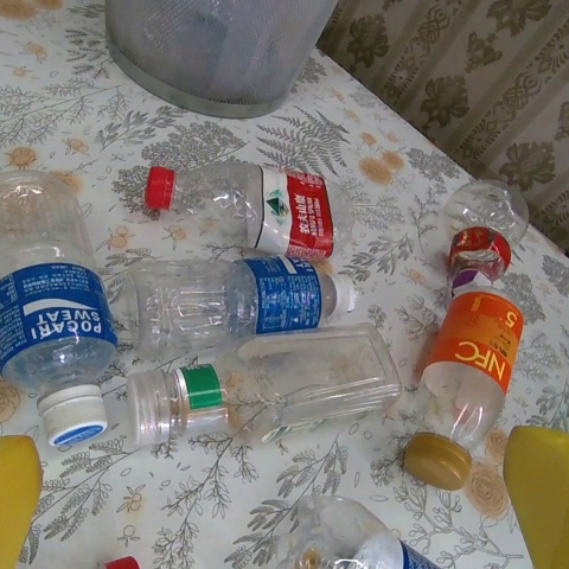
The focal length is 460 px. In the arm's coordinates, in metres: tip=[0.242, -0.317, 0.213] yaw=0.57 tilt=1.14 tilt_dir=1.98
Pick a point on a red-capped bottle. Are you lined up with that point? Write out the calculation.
Red-capped bottle: pixel (250, 208)
Spot straight below the gripper: (145, 568)
Gap right in the picture ≈ 0.041 m
Gap up in the picture ≈ 0.240 m
Picture right, in the arm's axes = (cos(yaw), sin(yaw)) = (cos(0.57), sin(0.57)) = (0.842, 0.540)
Picture up, in the arm's axes = (-sin(yaw), cos(yaw)) = (-0.540, 0.842)
Move = gap right · picture right + gap up · picture up = 0.041 · (0.842, 0.540) + 0.240 · (-0.540, 0.842) = (-0.095, 0.224) m
Goal = tip + move = (0.242, -0.317) + (-0.095, 0.224) = (0.147, -0.093) m
Distance to move = √((-0.095)² + 0.224²) = 0.243 m
Lined up (within 0.02 m)? 0.243 ≥ 0.02, so no
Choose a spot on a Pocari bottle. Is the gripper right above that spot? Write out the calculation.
Pocari bottle: pixel (44, 313)
Spot straight below the gripper: (145, 568)
Gap right in the picture ≈ -0.074 m
Gap up in the picture ≈ 0.102 m
Picture right, in the arm's axes = (cos(yaw), sin(yaw)) = (cos(0.57), sin(0.57)) = (0.842, 0.540)
Picture up, in the arm's axes = (-sin(yaw), cos(yaw)) = (-0.540, 0.842)
Move = gap right · picture right + gap up · picture up = -0.074 · (0.842, 0.540) + 0.102 · (-0.540, 0.842) = (-0.117, 0.046) m
Goal = tip + move = (0.242, -0.317) + (-0.117, 0.046) = (0.125, -0.271) m
Distance to move = √((-0.117)² + 0.046²) = 0.126 m
Lined up (within 0.02 m)? 0.126 ≥ 0.02, so no
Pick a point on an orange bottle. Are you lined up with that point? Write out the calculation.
Orange bottle: pixel (464, 373)
Spot straight below the gripper: (145, 568)
Gap right in the picture ≈ 0.198 m
Gap up in the picture ≈ 0.119 m
Picture right, in the arm's axes = (cos(yaw), sin(yaw)) = (cos(0.57), sin(0.57)) = (0.842, 0.540)
Picture up, in the arm's axes = (-sin(yaw), cos(yaw)) = (-0.540, 0.842)
Move = gap right · picture right + gap up · picture up = 0.198 · (0.842, 0.540) + 0.119 · (-0.540, 0.842) = (0.102, 0.207) m
Goal = tip + move = (0.242, -0.317) + (0.102, 0.207) = (0.344, -0.110) m
Distance to move = √(0.102² + 0.207²) = 0.231 m
Lined up (within 0.02 m)? 0.231 ≥ 0.02, so no
